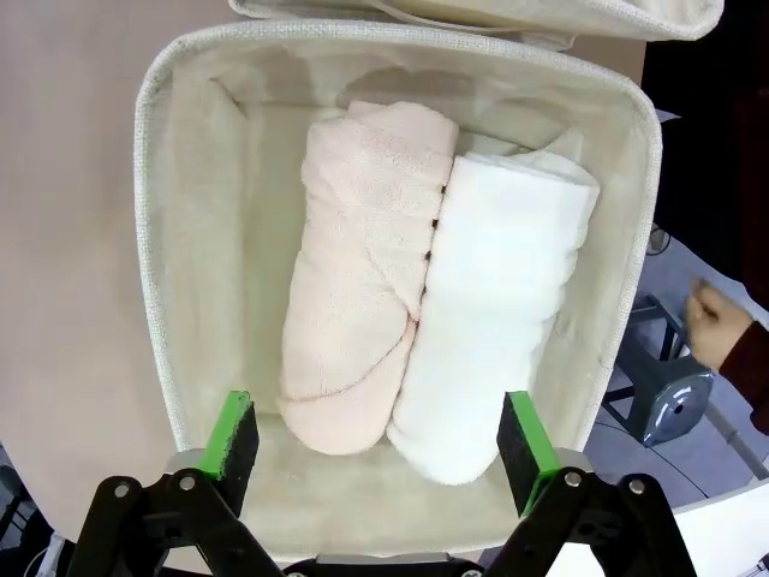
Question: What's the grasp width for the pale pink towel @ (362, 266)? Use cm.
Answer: 7.1

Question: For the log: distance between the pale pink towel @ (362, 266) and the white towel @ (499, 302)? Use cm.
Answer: 7.3

